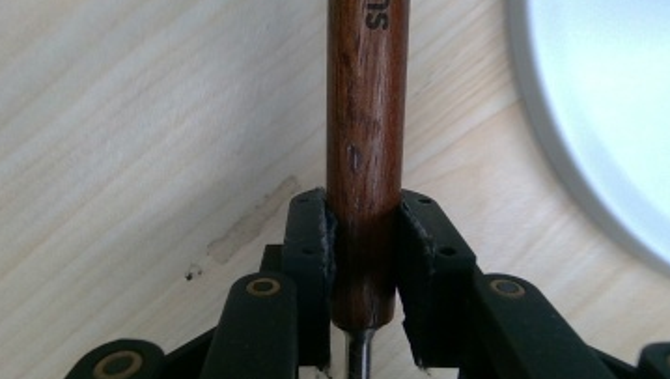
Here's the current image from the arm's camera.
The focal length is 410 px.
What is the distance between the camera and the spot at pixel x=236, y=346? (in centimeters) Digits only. 5.7
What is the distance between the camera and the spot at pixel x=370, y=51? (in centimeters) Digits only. 8.3
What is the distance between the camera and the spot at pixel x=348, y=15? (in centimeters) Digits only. 8.3
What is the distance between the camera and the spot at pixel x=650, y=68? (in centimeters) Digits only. 13.3
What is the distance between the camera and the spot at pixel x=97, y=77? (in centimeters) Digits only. 13.1
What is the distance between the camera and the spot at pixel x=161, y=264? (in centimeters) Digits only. 13.4
